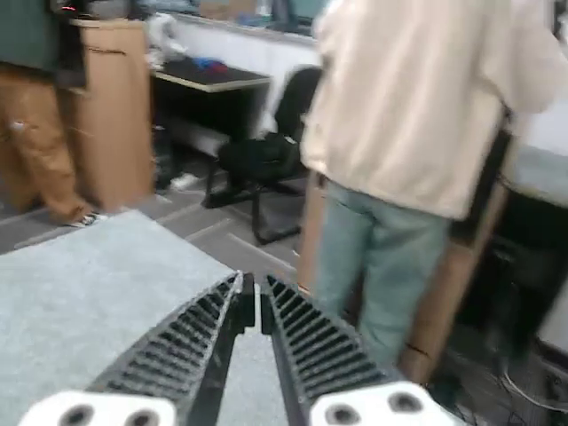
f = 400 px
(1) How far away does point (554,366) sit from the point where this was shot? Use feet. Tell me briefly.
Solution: 5 feet.
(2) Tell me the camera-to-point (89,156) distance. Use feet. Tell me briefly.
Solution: 6 feet, roughly.
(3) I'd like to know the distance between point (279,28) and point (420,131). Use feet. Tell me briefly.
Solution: They're about 5 feet apart.
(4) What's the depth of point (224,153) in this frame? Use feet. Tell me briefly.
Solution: 6 feet, roughly.
